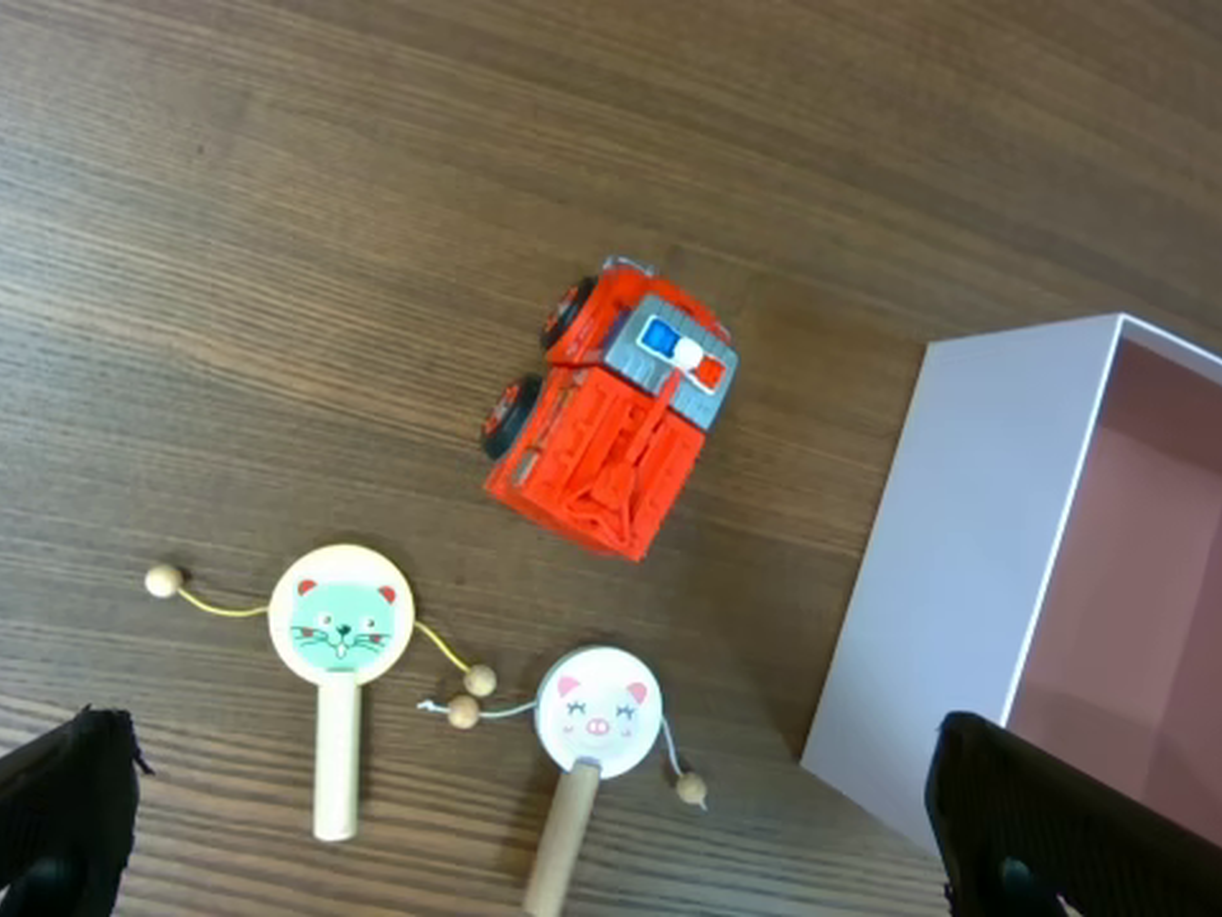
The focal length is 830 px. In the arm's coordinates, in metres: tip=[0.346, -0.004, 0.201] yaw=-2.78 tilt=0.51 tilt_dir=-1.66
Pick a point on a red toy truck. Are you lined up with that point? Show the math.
Red toy truck: pixel (591, 431)
Spot straight below the gripper: (396, 550)
Offset right in the picture: about 0.053 m
Offset up in the picture: about 0.043 m
Picture right, in the arm's axes = (cos(yaw), sin(yaw)) = (cos(-2.78), sin(-2.78)) = (-0.935, -0.354)
Picture up, in the arm's axes = (-sin(yaw), cos(yaw)) = (0.354, -0.935)
Move = offset right * picture right + offset up * picture up = 0.053 * (-0.935, -0.354) + 0.043 * (0.354, -0.935) = (-0.034, -0.059) m
Target = tip + move = (0.346, -0.004) + (-0.034, -0.059) = (0.312, -0.063) m
Distance to move = sqrt((-0.034)^2 + (-0.059)^2) = 0.068 m
Lined up (within 0.02 m)? 0.068 >= 0.02, so no
